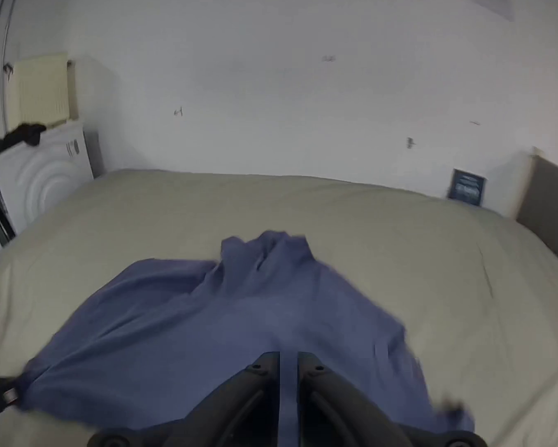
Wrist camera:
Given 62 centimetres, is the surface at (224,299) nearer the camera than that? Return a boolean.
true
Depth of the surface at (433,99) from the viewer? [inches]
approx. 26.4 inches
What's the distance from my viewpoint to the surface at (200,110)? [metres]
approx. 0.899 metres
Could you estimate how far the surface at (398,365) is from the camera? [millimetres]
approx. 234 millimetres
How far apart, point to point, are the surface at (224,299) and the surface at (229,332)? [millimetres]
approx. 60 millimetres
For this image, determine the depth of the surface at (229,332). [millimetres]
approx. 283 millimetres
